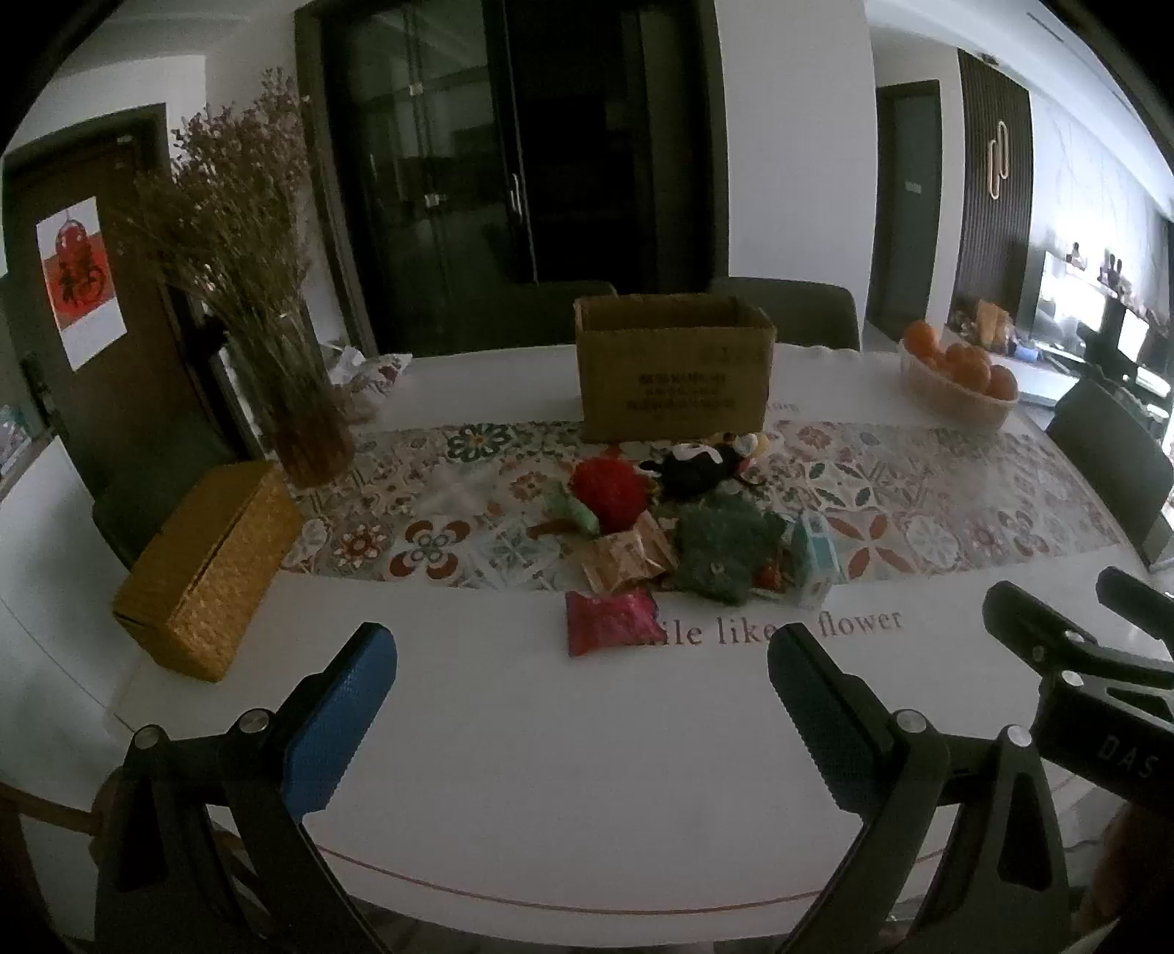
Prompt: Please work out how wide the crinkly pink packet is. Use cm.
Response: Around 4.4 centimetres.

Prompt: what is distance of the open brown cardboard box to the camera
Use cm.
Response: Around 49.8 centimetres.

Prompt: So how long's the crinkly pink packet? Use cm.
Response: Around 7.5 centimetres.

Prompt: Along the viewing direction, how far away is the knitted green cloth? Use cm.
Response: Around 38.0 centimetres.

Prompt: Please determine how far apart the knitted green cloth at (x=723, y=547) and the fuzzy red pompom at (x=608, y=487) are. Use cm.
Response: Around 12.0 centimetres.

